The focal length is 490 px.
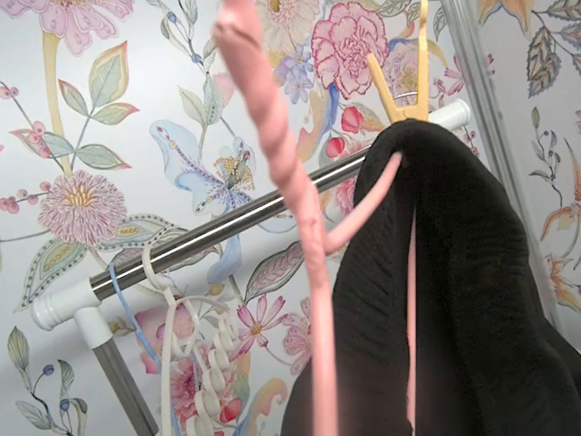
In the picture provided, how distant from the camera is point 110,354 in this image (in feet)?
1.550

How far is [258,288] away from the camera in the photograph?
77.7 centimetres

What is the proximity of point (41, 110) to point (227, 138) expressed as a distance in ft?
0.792

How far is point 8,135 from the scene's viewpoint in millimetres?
625

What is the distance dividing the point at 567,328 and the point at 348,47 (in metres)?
0.728

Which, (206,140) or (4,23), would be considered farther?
(206,140)

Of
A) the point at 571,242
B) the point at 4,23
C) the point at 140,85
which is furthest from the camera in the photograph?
the point at 571,242

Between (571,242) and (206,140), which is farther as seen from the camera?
(571,242)

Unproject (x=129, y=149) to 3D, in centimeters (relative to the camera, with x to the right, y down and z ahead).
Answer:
(-21.4, -8.7, 68.9)

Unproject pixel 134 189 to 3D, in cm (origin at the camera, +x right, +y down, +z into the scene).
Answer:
(-20.8, -3.6, 69.3)

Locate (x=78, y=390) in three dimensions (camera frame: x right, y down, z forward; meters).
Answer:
(-0.267, 0.206, 0.661)

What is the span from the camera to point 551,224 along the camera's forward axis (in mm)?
962

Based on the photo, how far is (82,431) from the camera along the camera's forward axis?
2.176 ft

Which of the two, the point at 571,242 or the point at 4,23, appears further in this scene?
the point at 571,242

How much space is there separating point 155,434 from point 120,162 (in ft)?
1.114

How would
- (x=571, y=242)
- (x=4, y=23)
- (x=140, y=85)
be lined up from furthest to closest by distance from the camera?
(x=571, y=242) > (x=140, y=85) > (x=4, y=23)

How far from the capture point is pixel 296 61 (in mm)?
804

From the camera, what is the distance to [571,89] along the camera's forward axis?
2.686ft

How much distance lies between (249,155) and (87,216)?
242mm

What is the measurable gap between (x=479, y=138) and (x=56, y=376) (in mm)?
823

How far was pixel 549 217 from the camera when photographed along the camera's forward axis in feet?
3.149

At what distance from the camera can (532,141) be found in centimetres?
92.4
